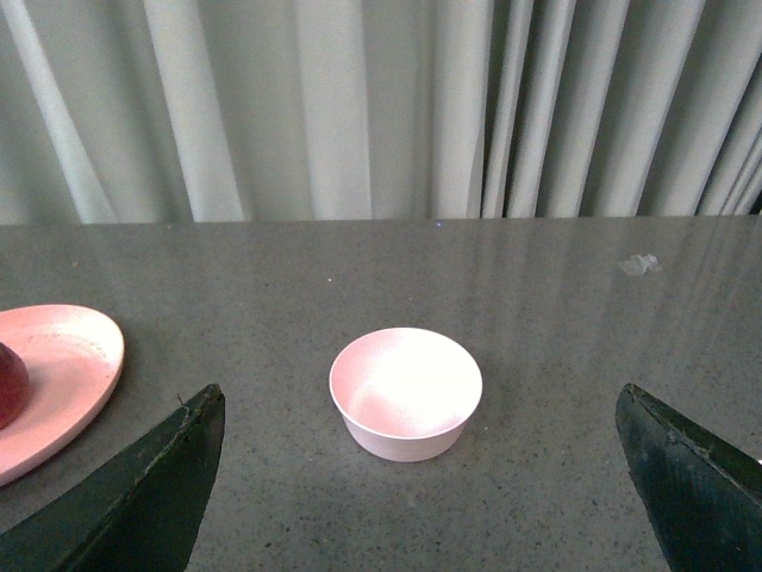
Q1. If the apple were nudged away from the picture's centre line, which way would it travel, right or left?
A1. Left.

Q2. When the gripper slides sideways to push the apple, which side of the gripper trails, left or right, from the camera's view?
A2. Right.

